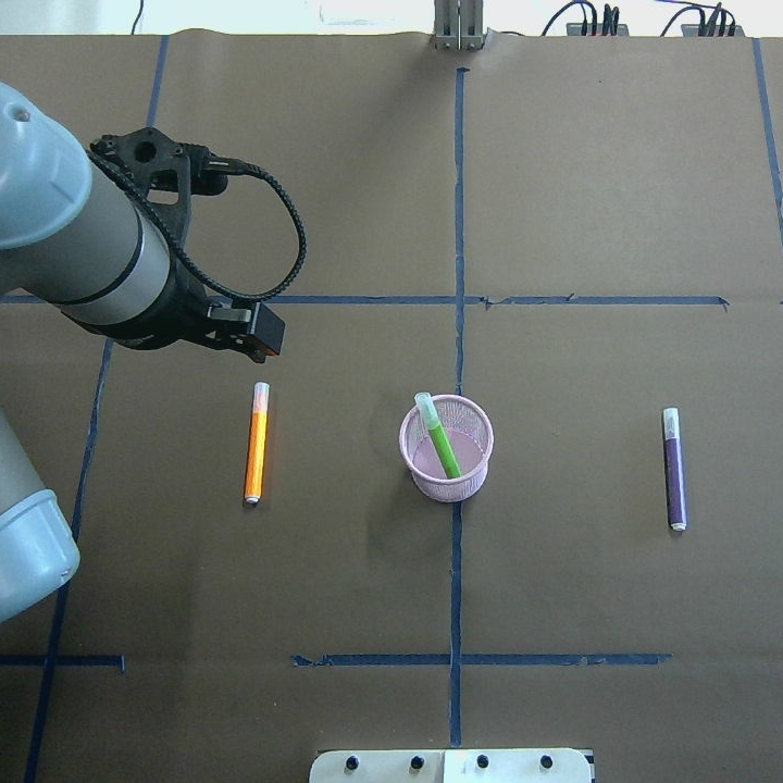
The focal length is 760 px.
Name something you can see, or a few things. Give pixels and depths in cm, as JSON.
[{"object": "orange highlighter pen", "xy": [253, 485], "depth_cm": 80.9}, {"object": "purple highlighter pen", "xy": [671, 422], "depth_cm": 84.0}, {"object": "white pillar with base", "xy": [330, 765], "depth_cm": 71.0}, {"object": "aluminium frame post", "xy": [458, 24], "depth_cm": 99.2}]
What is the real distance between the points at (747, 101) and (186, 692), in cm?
96.6
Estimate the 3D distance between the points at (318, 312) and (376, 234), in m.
0.124
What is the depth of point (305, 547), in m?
0.794
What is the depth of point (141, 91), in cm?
99.8
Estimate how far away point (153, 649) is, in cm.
75.9
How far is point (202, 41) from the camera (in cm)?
102.1
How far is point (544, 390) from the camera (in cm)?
86.0
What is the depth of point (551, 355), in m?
0.873
